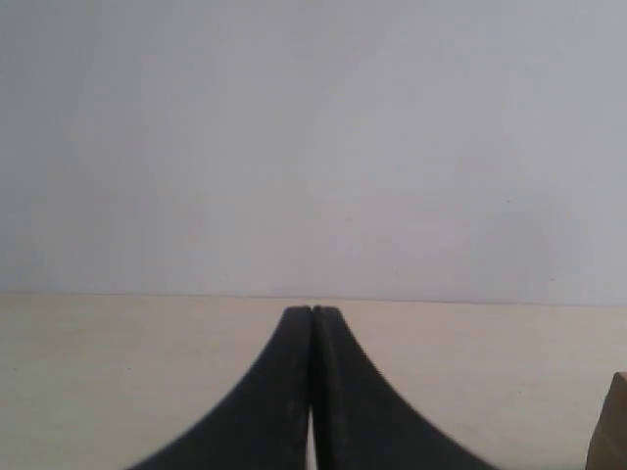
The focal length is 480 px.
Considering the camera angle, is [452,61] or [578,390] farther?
[452,61]

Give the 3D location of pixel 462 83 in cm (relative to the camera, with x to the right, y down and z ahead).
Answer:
(20.6, -17.7, 66.2)

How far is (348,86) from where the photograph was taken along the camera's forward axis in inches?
25.87

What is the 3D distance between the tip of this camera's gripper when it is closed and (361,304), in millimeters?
619

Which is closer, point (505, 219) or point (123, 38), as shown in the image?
point (123, 38)

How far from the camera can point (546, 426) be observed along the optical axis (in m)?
0.488

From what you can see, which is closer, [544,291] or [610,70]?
[610,70]

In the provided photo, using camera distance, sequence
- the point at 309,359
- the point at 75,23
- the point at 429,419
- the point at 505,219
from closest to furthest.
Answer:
the point at 309,359 → the point at 429,419 → the point at 75,23 → the point at 505,219

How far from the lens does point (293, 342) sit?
0.313ft

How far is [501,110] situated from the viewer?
2.217ft

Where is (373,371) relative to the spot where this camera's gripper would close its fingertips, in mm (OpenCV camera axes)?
(9, -3, -33)

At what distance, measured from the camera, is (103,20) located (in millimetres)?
628

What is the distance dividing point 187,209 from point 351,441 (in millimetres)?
661

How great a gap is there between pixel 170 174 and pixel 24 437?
0.366 m

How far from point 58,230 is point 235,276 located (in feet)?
0.859

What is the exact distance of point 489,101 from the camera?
26.42 inches

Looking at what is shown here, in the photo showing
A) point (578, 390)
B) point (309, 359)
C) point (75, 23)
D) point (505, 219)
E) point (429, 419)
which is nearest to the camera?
point (309, 359)

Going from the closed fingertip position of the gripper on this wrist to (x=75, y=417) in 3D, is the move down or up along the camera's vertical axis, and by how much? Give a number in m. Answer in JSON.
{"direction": "down", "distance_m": 0.157}

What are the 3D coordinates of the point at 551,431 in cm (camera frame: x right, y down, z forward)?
(23.6, 21.5, 48.0)

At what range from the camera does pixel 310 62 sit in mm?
647

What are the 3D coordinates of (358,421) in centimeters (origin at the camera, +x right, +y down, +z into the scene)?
(0.7, 3.0, 7.0)

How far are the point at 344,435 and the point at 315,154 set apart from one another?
0.625 m

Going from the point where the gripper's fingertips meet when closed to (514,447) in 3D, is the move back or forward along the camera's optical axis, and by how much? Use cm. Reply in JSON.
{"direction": "forward", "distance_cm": 33.3}

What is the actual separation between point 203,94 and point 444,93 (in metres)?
0.329

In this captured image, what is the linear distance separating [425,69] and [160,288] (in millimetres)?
495

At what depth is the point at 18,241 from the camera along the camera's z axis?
704mm

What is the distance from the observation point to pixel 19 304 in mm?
651
